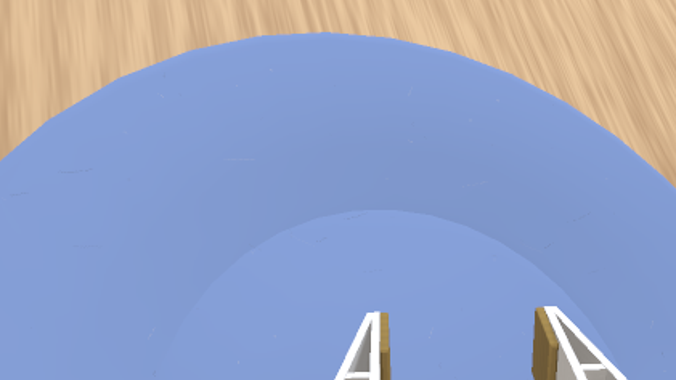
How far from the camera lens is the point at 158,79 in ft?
0.624

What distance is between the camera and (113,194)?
0.177 metres

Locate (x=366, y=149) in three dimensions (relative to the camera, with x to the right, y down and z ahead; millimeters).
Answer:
(9, -12, 215)

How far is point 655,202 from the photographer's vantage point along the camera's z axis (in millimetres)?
227

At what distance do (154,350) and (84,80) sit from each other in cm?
8.6

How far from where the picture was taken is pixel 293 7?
25.0 cm

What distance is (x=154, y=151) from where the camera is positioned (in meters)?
0.186

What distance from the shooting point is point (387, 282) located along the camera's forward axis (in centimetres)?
19.9

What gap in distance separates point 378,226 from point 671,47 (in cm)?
19.0

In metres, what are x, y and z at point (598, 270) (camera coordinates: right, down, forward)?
(0.085, 0.026, 0.219)

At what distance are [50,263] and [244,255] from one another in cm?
4.9

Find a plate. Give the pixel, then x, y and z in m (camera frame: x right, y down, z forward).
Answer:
(256, 266), at (-0.022, 0.021, 0.190)

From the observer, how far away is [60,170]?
6.74 inches

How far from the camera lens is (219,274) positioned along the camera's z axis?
7.31 inches
